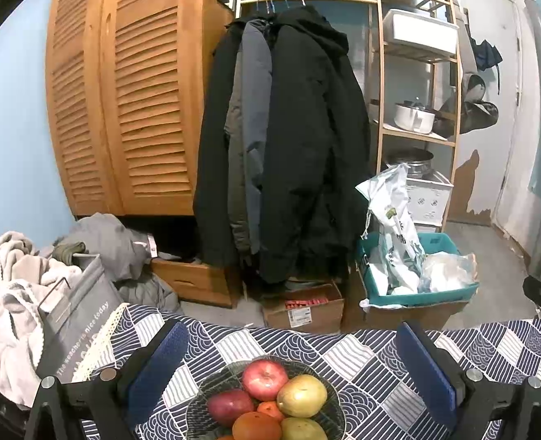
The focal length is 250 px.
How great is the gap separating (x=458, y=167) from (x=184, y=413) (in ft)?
6.275

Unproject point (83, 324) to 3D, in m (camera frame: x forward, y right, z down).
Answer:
(0.416, -0.431, 0.217)

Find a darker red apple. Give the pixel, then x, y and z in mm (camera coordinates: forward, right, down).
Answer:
(230, 407), at (288, -65, 267)

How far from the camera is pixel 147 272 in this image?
910 millimetres

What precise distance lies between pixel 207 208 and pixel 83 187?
24.76 inches

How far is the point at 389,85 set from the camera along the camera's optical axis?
0.863 m

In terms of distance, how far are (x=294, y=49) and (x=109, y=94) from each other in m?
0.584

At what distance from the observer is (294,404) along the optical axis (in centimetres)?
27.2

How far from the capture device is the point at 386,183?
592mm

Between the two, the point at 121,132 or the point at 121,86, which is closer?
the point at 121,86

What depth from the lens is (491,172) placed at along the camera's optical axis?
1.289 meters

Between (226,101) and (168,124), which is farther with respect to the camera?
(168,124)

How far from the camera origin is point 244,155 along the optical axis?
1.891 ft

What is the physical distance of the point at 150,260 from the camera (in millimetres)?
918

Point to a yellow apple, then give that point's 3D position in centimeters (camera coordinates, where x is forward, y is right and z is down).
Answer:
(301,395), at (27.7, 3.9, 23.3)

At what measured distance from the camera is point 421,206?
75.1 cm

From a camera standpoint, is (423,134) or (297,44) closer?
(297,44)

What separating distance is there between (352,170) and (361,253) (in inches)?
9.57

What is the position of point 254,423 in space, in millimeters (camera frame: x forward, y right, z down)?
(249, -28, 263)

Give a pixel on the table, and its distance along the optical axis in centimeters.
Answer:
(374, 365), 36.0 centimeters
